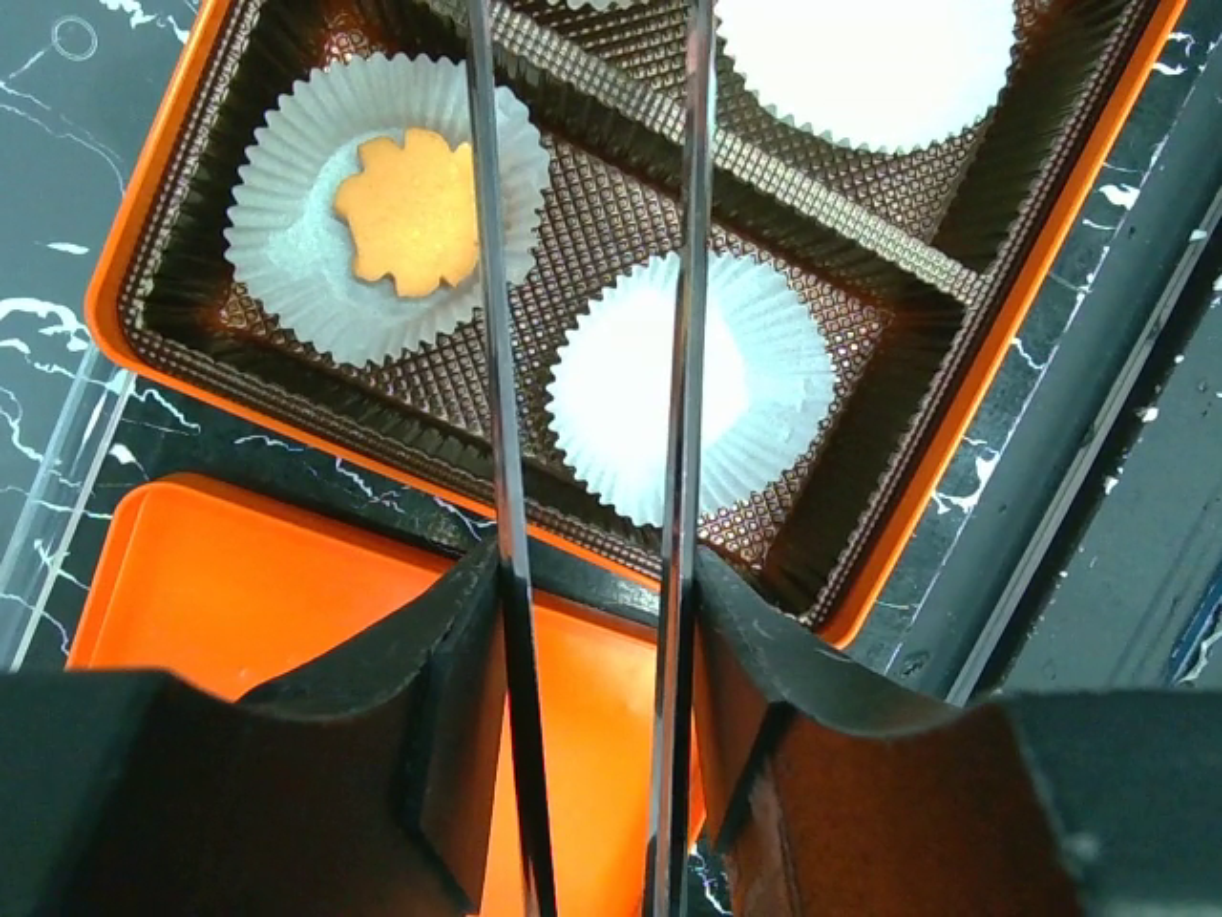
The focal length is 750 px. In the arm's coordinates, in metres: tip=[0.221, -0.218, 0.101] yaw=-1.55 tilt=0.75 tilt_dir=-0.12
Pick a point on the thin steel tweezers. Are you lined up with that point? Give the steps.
Thin steel tweezers: pixel (676, 635)
Where the gripper would land, going straight down: (583, 517)
Error right in the image ≈ 0.010 m
Error up in the image ≈ -0.007 m
Image right, in the arm's axes = (cos(yaw), sin(yaw)) = (cos(-1.55), sin(-1.55)) = (0.021, -1.000)
Image up, in the arm's axes = (-sin(yaw), cos(yaw)) = (1.000, 0.021)
Move = error right · image right + error up · image up = 0.010 · (0.021, -1.000) + (-0.007) · (1.000, 0.021) = (-0.007, -0.010) m
New position = tip + move = (0.221, -0.218) + (-0.007, -0.010) = (0.214, -0.228) m
Distance to move = √((-0.007)² + (-0.010)²) = 0.012 m
Lined up (within 0.02 m)? 0.012 < 0.02, so yes
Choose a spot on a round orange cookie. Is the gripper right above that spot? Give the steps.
Round orange cookie: pixel (409, 201)
Where the gripper would land, going straight down: (583, 517)
Error right in the image ≈ -0.045 m
Error up in the image ≈ 0.083 m
Image right, in the arm's axes = (cos(yaw), sin(yaw)) = (cos(-1.55), sin(-1.55)) = (0.021, -1.000)
Image up, in the arm's axes = (-sin(yaw), cos(yaw)) = (1.000, 0.021)
Move = error right · image right + error up · image up = -0.045 · (0.021, -1.000) + 0.083 · (1.000, 0.021) = (0.082, 0.047) m
New position = tip + move = (0.221, -0.218) + (0.082, 0.047) = (0.303, -0.171) m
Distance to move = √(0.082² + 0.047²) = 0.095 m
Lined up (within 0.02 m)? 0.095 ≥ 0.02, so no
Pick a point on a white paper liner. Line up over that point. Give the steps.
White paper liner: pixel (291, 253)
Where the gripper would land, going straight down: (583, 517)
Error right in the image ≈ -0.077 m
Error up in the image ≈ 0.069 m
Image right, in the arm's axes = (cos(yaw), sin(yaw)) = (cos(-1.55), sin(-1.55)) = (0.021, -1.000)
Image up, in the arm's axes = (-sin(yaw), cos(yaw)) = (1.000, 0.021)
Move = error right · image right + error up · image up = -0.077 · (0.021, -1.000) + 0.069 · (1.000, 0.021) = (0.067, 0.078) m
New position = tip + move = (0.221, -0.218) + (0.067, 0.078) = (0.288, -0.140) m
Distance to move = √(0.067² + 0.078²) = 0.103 m
Lined up already (within 0.02 m)? 0.103 ≥ 0.02, so no
